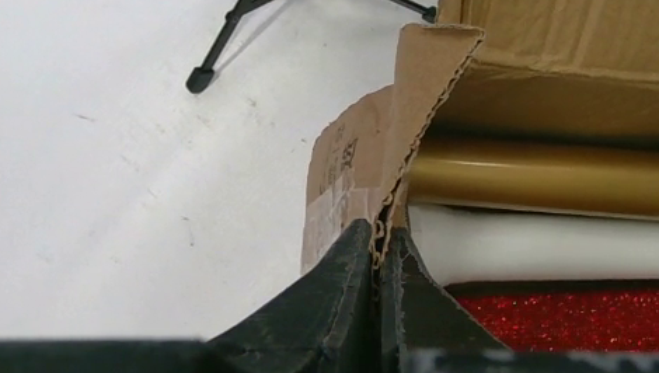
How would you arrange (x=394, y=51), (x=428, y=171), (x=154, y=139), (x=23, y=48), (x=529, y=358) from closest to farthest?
(x=529, y=358) < (x=428, y=171) < (x=394, y=51) < (x=154, y=139) < (x=23, y=48)

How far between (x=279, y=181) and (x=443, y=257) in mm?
207

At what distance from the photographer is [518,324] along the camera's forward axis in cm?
27.4

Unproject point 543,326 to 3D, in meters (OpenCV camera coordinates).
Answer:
(0.101, 0.066, 0.276)

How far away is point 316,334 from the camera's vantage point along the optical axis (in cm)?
8.2

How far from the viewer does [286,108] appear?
1.451ft

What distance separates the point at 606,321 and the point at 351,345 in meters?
0.236

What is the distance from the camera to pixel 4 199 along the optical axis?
19.31 inches

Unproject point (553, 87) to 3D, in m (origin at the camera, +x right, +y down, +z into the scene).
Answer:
(0.077, -0.034, 0.201)

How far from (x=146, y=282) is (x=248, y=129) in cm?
13.2

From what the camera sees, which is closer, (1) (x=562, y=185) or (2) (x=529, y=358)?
(2) (x=529, y=358)

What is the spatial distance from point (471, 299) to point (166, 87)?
0.296m

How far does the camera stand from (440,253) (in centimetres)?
25.0

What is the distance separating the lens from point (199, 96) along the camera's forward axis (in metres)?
0.460

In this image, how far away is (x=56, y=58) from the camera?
493mm

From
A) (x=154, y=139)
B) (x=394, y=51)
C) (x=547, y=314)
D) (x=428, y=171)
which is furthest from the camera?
(x=154, y=139)

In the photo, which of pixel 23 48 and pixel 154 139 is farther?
pixel 23 48

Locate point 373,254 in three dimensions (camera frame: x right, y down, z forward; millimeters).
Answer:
(9, 14, 126)

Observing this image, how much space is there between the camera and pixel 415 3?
41.4 centimetres

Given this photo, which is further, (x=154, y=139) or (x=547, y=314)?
(x=154, y=139)

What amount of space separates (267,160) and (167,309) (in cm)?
12.7

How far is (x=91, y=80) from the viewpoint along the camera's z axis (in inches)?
19.04

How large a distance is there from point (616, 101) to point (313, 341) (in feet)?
0.579
